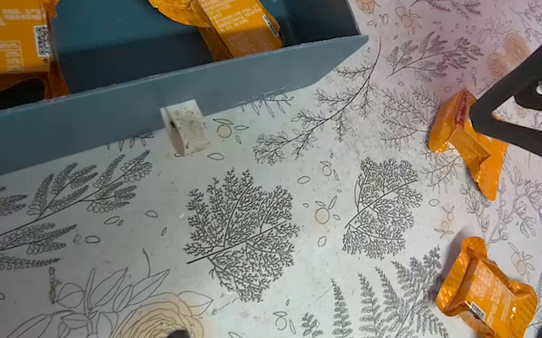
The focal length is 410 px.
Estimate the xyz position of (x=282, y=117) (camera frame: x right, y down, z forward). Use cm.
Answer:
(0.8, -2.8, 24.4)

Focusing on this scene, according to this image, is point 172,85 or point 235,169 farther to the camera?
point 235,169

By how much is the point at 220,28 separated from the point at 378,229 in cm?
14.2

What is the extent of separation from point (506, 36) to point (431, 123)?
0.137 meters

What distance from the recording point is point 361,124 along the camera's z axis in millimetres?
260

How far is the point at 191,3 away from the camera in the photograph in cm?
22.3

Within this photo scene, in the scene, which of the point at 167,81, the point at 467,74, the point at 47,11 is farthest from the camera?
the point at 467,74

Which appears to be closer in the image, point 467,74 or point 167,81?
point 167,81

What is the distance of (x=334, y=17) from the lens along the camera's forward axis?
0.216 m

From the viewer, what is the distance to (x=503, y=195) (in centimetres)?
29.0

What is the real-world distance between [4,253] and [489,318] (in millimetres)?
248

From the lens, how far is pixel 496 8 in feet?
1.085

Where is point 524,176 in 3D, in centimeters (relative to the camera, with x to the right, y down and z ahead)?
(20.6, 0.8, 30.1)

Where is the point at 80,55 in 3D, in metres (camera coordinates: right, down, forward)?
(-0.086, -0.052, 0.216)

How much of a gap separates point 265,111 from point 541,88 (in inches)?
6.21

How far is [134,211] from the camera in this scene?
0.702 feet

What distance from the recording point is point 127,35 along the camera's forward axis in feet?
0.731

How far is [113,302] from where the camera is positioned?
20.6 centimetres

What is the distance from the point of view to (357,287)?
0.240 metres

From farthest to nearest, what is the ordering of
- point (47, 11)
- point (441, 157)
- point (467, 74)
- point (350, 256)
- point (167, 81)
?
1. point (467, 74)
2. point (441, 157)
3. point (350, 256)
4. point (47, 11)
5. point (167, 81)

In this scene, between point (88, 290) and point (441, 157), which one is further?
point (441, 157)

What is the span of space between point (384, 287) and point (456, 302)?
0.047 m

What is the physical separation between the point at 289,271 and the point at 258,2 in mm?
141
